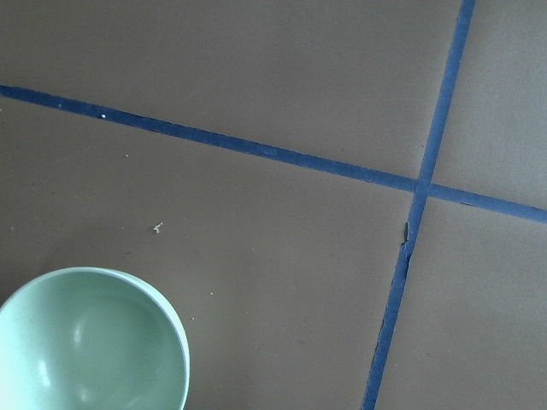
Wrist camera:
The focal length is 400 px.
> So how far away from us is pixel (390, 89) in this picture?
30.2 cm
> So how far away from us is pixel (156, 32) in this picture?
30.3 cm
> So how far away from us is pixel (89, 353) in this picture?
30.0 cm
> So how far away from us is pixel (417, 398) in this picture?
30.8 cm
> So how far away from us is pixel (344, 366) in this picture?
30.8 cm
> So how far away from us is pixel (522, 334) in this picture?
30.6 cm
